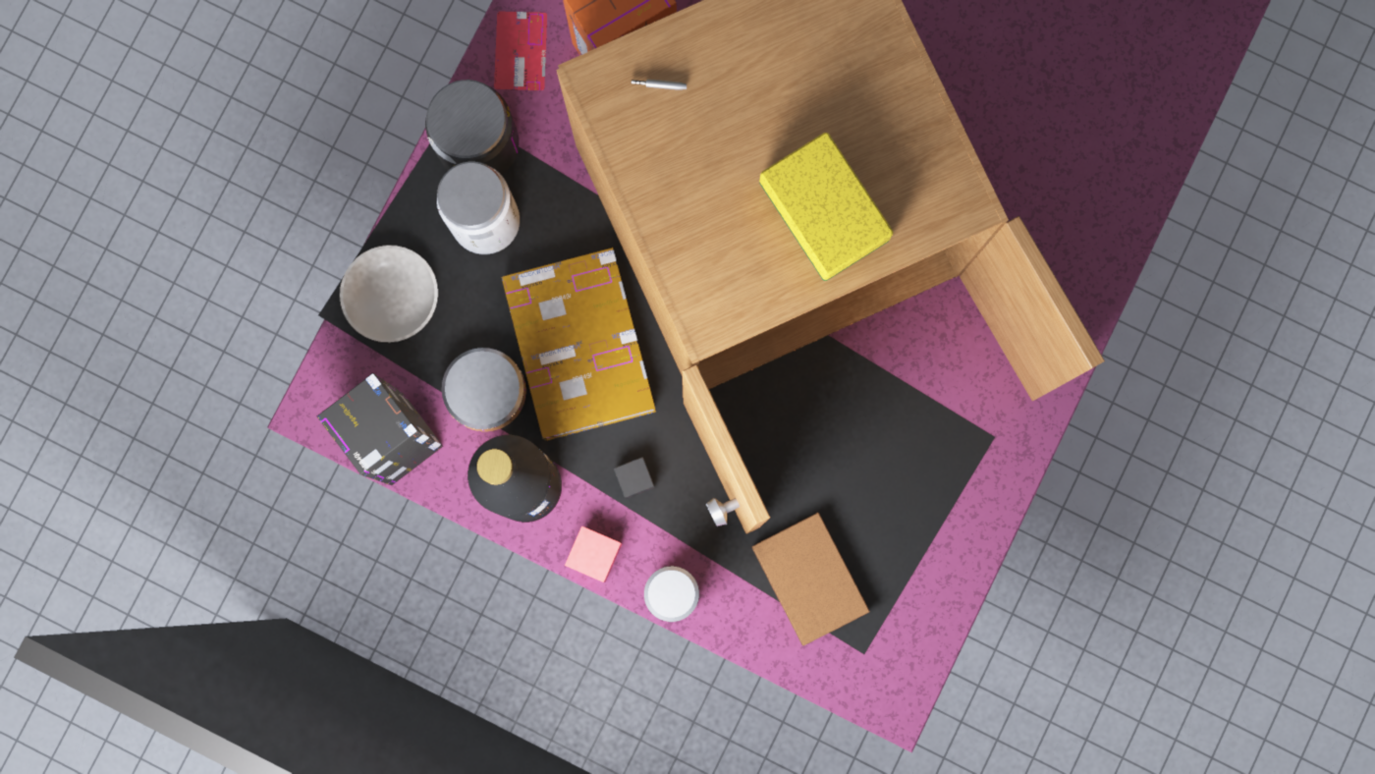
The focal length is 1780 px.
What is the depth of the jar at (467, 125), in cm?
180.0
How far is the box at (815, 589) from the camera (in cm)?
181.2
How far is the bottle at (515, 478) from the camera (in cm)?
166.7
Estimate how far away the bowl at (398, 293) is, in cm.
187.2
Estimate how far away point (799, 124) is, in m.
1.620
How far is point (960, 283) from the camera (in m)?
1.889
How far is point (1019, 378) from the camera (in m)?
1.870
